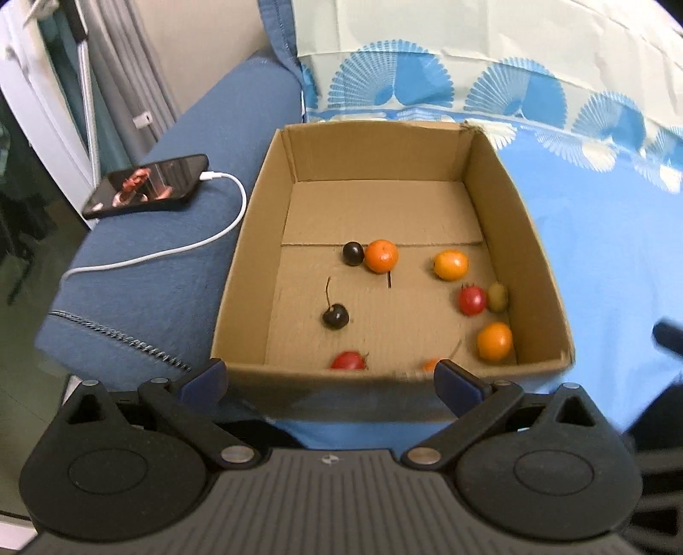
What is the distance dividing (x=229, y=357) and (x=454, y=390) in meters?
0.181

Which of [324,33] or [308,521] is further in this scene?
[324,33]

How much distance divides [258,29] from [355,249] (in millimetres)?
728

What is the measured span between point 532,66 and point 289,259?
65.4 centimetres

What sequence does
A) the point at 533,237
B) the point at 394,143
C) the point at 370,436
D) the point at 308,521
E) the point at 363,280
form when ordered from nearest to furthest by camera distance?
the point at 308,521 → the point at 533,237 → the point at 370,436 → the point at 363,280 → the point at 394,143

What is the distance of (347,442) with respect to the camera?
0.954ft

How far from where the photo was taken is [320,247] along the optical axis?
0.394m

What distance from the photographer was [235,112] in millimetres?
408

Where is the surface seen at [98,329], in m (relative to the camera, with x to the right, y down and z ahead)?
(-0.189, 0.036, 0.204)

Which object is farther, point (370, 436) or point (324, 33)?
point (324, 33)

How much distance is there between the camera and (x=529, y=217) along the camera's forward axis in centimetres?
26.3

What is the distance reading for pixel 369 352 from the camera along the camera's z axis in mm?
315

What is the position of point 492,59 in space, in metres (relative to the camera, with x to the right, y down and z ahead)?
(0.330, -0.466, 0.470)

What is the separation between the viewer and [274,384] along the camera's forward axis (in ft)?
0.730

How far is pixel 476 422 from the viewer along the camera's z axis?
0.071 meters

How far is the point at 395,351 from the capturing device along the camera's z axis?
0.312 m

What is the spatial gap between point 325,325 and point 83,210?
315mm

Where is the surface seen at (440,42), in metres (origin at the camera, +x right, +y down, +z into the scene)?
(0.215, -0.487, 0.471)

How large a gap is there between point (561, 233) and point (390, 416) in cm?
38.3

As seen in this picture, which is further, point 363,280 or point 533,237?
point 363,280

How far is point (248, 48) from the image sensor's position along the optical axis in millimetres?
673

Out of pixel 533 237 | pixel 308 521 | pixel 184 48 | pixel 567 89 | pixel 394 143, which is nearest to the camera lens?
pixel 308 521

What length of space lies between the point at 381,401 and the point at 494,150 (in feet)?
1.033
